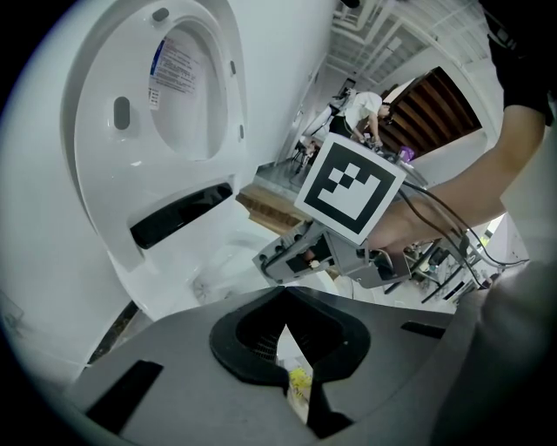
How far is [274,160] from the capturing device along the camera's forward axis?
78.05 inches

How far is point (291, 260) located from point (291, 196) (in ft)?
4.326

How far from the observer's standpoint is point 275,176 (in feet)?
5.334

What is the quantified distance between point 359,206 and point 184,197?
299 millimetres

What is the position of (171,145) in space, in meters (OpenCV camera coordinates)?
(-0.233, -0.162, 0.205)

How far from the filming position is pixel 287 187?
1476 mm

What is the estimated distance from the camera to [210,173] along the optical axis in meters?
0.259

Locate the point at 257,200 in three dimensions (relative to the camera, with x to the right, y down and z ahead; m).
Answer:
(-0.223, -0.183, 1.127)

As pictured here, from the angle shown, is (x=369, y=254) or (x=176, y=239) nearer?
(x=369, y=254)

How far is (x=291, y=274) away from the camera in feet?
0.504

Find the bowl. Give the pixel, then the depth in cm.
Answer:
[226, 253], 44.4 cm

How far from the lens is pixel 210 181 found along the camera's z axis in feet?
0.983

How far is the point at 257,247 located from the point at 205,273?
0.650ft

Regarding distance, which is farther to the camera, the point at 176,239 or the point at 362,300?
the point at 362,300

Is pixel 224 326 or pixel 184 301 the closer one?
pixel 224 326

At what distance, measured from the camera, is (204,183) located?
0.281 metres

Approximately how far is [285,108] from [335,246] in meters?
1.691

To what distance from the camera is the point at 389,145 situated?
225.4 centimetres
